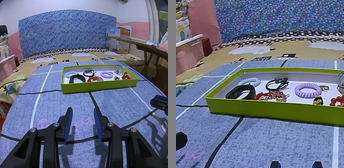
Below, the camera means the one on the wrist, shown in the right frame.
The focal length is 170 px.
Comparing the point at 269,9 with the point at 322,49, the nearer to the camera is the point at 322,49.
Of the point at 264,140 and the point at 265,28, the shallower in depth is the point at 264,140.
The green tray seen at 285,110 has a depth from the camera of two hundred forty-two millimetres.
